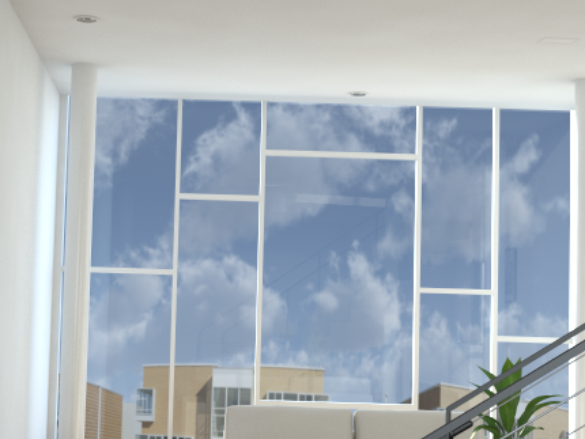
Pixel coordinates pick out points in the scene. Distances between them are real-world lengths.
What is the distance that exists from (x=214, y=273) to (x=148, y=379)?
2.61ft

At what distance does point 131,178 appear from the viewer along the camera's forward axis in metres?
7.74

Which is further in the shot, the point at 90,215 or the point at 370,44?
the point at 90,215

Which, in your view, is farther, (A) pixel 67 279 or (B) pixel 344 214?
(B) pixel 344 214

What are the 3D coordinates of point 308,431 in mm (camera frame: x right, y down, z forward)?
(73, 1038, 5932)

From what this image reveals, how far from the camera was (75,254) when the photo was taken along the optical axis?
21.7 ft

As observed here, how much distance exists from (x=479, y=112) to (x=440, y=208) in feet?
2.25

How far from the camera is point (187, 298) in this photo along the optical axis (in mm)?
7712

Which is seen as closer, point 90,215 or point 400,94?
point 90,215

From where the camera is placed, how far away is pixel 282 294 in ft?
25.5

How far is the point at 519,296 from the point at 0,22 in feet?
13.4

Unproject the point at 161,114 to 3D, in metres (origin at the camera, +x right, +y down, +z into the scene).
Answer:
(-0.85, -0.68, 7.79)

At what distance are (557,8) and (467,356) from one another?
2994mm

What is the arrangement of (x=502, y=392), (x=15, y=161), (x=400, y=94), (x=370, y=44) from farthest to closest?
1. (x=400, y=94)
2. (x=370, y=44)
3. (x=15, y=161)
4. (x=502, y=392)

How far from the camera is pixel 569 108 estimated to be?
26.0 feet

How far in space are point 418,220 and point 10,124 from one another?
3.18 meters

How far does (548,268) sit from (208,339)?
2.23 m

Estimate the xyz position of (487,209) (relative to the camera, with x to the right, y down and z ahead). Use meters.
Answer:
(1.25, -0.06, 7.95)

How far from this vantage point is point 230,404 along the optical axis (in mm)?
7685

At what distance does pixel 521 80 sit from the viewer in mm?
7072

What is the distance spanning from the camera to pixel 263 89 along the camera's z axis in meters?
7.41

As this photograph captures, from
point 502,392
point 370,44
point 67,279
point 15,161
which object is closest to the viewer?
point 502,392

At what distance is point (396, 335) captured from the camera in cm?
782
